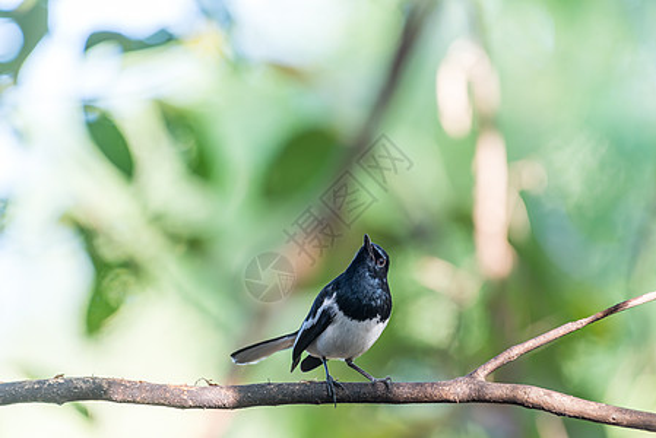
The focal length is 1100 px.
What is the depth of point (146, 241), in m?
1.13
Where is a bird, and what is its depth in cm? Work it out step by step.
Position in the image: (338, 320)
Opposite edges: (237, 364), (389, 267)
Apparent span = sqrt((389 - 237)^2 + (364 - 267)^2) = 180 px
Physical span: about 16.5 cm
Depth = focal length * physical span / apparent span = 1100 * 16.5 / 180 = 100.8 cm
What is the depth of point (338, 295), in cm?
101.4
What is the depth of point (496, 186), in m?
1.28
